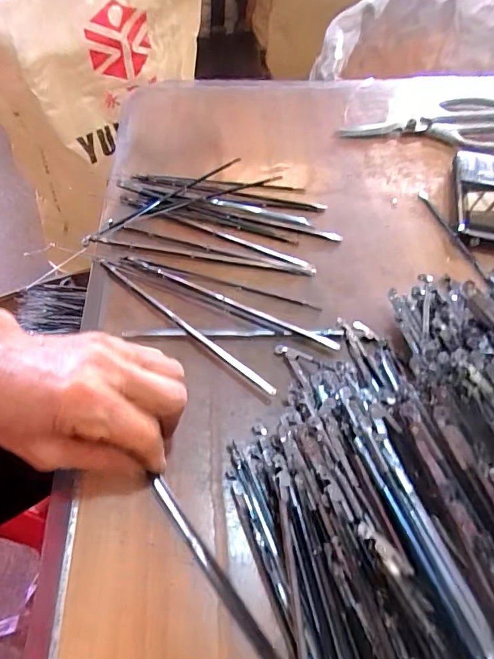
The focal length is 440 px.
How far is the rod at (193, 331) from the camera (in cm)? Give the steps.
Opposite edges: (99, 261), (274, 395)
True size ≈ 16.6 cm
Apparent size = √((274 - 99)² + (395 - 261)²) = 220 px
Depth = focal length × true size / apparent size = 440 × 16.6 / 220 = 33.2 cm
